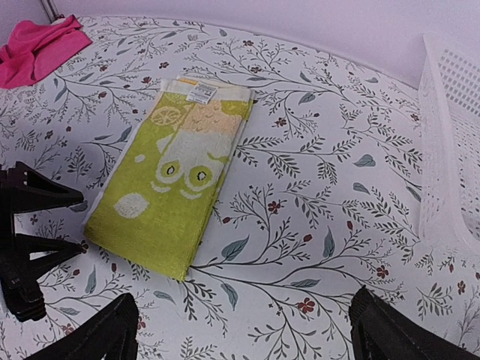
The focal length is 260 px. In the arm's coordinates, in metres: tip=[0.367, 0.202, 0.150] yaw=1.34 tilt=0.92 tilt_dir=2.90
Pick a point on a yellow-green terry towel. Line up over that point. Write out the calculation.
Yellow-green terry towel: pixel (148, 215)
Spot straight below the gripper: (243, 305)
Gap right in the image ≈ -0.093 m
Gap up in the image ≈ 0.086 m
Image right, in the arm's axes = (cos(yaw), sin(yaw)) = (cos(1.34), sin(1.34)) = (0.229, 0.973)
Image up, in the arm's axes = (-sin(yaw), cos(yaw)) = (-0.973, 0.229)
Move = gap right * image right + gap up * image up = -0.093 * (0.229, 0.973) + 0.086 * (-0.973, 0.229) = (-0.105, -0.071) m
New position = tip + move = (0.367, 0.202) + (-0.105, -0.071) = (0.262, 0.131) m
Distance to move = sqrt((-0.105)^2 + (-0.071)^2) = 0.127 m
Lined up before the move (within 0.02 m)? 0.127 >= 0.02, so no
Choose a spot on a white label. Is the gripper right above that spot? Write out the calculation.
White label: pixel (202, 93)
Spot straight below the gripper: (243, 305)
Gap right in the image ≈ -0.045 m
Gap up in the image ≈ 0.247 m
Image right, in the arm's axes = (cos(yaw), sin(yaw)) = (cos(1.34), sin(1.34)) = (0.229, 0.973)
Image up, in the arm's axes = (-sin(yaw), cos(yaw)) = (-0.973, 0.229)
Move = gap right * image right + gap up * image up = -0.045 * (0.229, 0.973) + 0.247 * (-0.973, 0.229) = (-0.251, 0.013) m
New position = tip + move = (0.367, 0.202) + (-0.251, 0.013) = (0.116, 0.215) m
Distance to move = sqrt((-0.251)^2 + 0.013^2) = 0.251 m
Lined up (within 0.02 m)? 0.251 >= 0.02, so no
